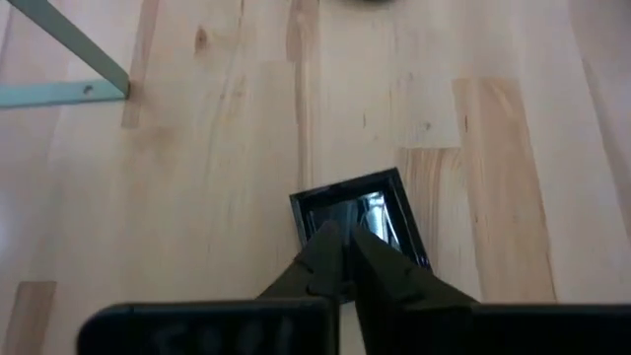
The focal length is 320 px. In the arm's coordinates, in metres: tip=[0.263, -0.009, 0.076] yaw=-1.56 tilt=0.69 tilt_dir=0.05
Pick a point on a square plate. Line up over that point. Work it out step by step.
Square plate: pixel (367, 201)
Spot straight below the gripper: (340, 259)
Gap right in the picture ≈ 0.015 m
Gap up in the picture ≈ 0.030 m
Picture right, in the arm's axes = (cos(yaw), sin(yaw)) = (cos(-1.56), sin(-1.56)) = (0.011, -1.000)
Picture up, in the arm's axes = (-sin(yaw), cos(yaw)) = (1.000, 0.011)
Move = gap right * picture right + gap up * picture up = 0.015 * (0.011, -1.000) + 0.030 * (1.000, 0.011) = (0.030, -0.015) m
Target = tip + move = (0.263, -0.009) + (0.030, -0.015) = (0.293, -0.024) m
Distance to move = sqrt(0.030^2 + (-0.015)^2) = 0.034 m
Lined up to begin with (within 0.02 m)? 0.034 >= 0.02, so no
